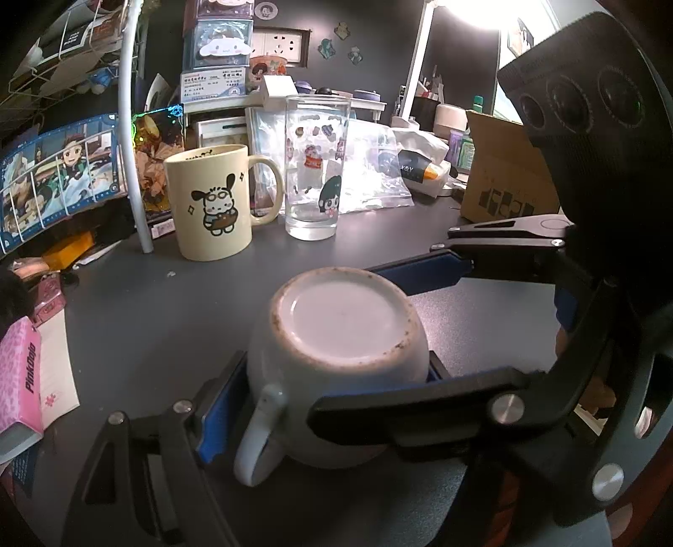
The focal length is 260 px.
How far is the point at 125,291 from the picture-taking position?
6.77 inches

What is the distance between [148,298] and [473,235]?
23.7 cm

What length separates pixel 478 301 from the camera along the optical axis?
0.205m

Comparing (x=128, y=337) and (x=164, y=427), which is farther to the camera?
(x=128, y=337)

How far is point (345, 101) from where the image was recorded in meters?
0.181

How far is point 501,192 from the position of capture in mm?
283

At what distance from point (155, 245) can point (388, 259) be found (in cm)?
25.1

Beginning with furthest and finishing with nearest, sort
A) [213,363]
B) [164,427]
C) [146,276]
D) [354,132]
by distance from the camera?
1. [354,132]
2. [146,276]
3. [213,363]
4. [164,427]

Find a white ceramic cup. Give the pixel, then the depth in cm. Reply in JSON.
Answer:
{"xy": [336, 336], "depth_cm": 7.7}

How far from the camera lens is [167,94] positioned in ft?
0.738

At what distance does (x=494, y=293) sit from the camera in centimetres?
21.8

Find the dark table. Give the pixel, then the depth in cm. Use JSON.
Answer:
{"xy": [168, 319], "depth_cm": 15.7}

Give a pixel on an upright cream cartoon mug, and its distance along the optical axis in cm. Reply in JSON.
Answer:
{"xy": [210, 202], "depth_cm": 18.5}

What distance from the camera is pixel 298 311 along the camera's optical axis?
0.277ft

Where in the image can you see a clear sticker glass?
(316, 168)

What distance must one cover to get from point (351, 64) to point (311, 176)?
0.478 m

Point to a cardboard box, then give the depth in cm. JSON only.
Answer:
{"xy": [504, 177], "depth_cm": 26.9}

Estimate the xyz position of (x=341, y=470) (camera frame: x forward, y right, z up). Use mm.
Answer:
(97, 3, -86)

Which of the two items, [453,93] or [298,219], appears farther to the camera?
[453,93]

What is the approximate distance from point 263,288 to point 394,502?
0.168 meters

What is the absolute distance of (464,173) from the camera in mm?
426

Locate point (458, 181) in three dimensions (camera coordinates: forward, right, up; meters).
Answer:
(0.436, 0.240, 0.202)
